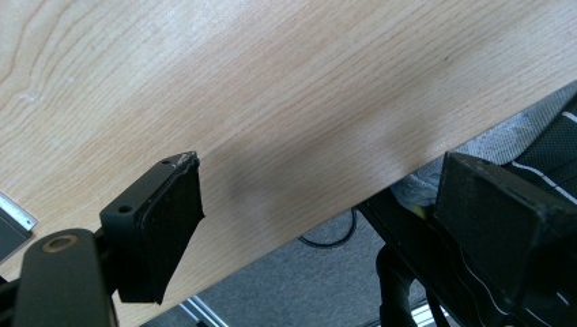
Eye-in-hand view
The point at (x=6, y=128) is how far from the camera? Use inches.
about 4.6 inches

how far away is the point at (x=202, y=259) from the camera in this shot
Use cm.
about 13.7 centimeters

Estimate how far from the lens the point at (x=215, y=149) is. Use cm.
about 11.6 centimeters

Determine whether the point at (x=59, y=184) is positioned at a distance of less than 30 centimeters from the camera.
yes

